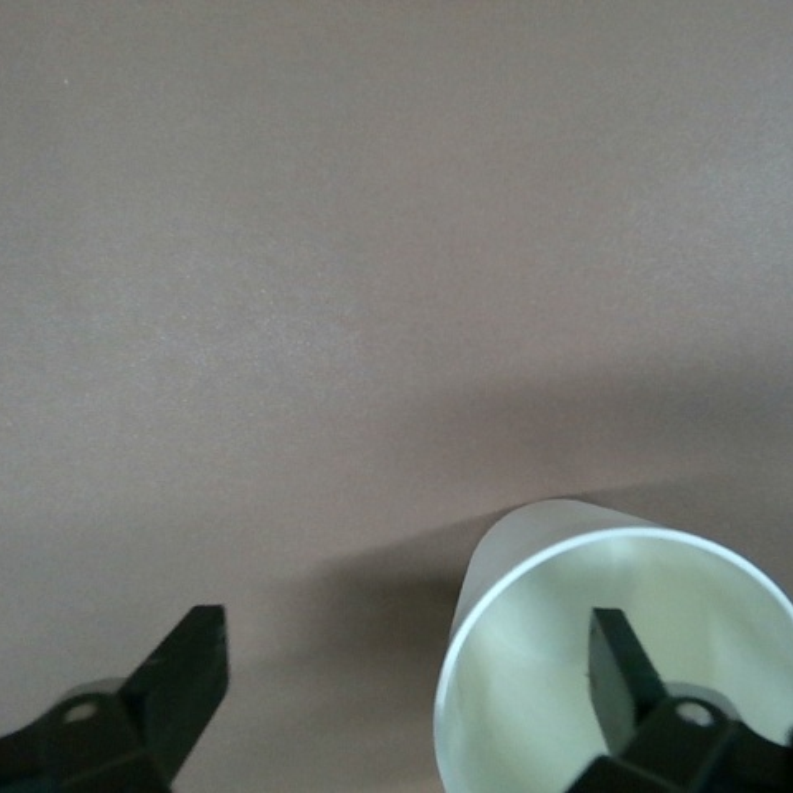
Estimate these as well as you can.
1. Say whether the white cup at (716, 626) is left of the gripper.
no
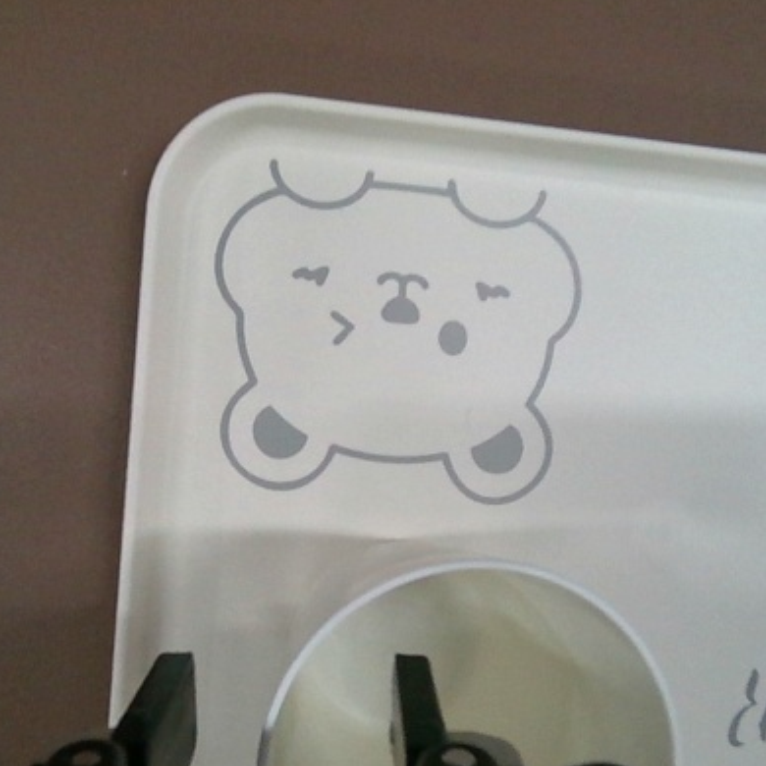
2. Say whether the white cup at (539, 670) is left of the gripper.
no
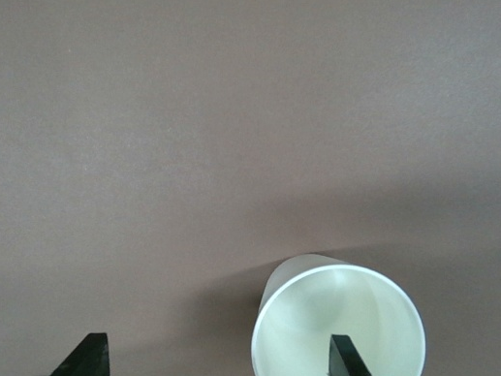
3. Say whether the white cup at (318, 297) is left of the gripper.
no
